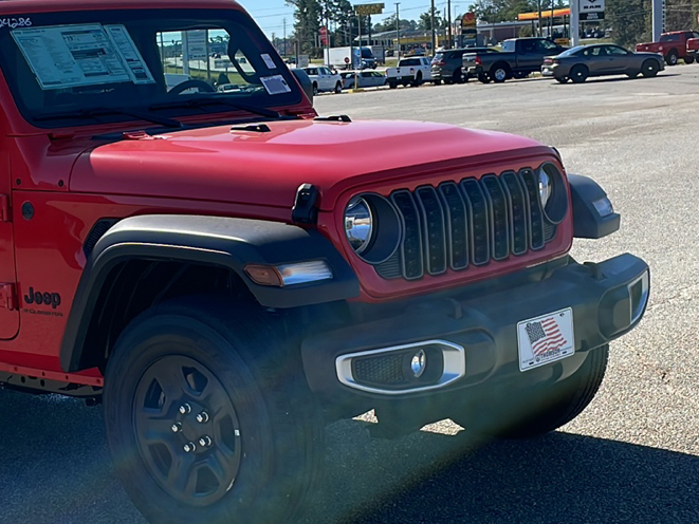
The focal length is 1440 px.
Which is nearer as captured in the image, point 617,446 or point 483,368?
point 483,368

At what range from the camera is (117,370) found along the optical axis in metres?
4.94

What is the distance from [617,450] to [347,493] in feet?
4.00

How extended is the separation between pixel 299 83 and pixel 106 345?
194 centimetres

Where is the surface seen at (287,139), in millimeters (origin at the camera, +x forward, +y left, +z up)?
(5168, 224, 436)

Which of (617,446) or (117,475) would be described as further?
(617,446)

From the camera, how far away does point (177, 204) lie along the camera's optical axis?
15.8ft

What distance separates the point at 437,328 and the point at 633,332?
412cm

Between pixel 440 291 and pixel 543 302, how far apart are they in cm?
35

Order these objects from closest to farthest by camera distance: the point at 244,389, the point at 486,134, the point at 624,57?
the point at 244,389
the point at 486,134
the point at 624,57

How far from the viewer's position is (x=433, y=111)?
127 feet

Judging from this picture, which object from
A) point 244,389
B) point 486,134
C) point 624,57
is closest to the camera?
point 244,389

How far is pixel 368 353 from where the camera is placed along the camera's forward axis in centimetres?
447

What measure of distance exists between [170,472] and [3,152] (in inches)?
54.8

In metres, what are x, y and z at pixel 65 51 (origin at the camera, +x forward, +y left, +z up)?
(5.74, 1.14, 0.85)

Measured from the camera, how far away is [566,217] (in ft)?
18.1

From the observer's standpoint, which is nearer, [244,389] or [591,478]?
[244,389]

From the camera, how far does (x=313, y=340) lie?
4.51 meters

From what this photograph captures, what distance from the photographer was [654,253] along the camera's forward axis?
11445mm

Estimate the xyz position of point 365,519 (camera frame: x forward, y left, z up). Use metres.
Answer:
(5.18, -0.06, -0.93)

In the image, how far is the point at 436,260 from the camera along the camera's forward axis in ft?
16.1

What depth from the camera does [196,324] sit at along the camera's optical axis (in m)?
4.66

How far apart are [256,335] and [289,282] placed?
10.6 inches
